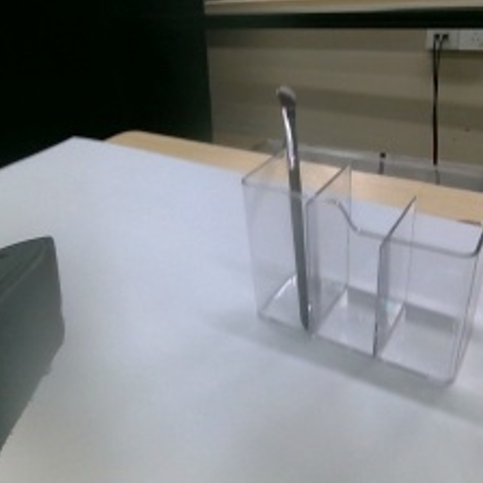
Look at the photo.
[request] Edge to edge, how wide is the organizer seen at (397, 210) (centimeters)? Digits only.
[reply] 12.6
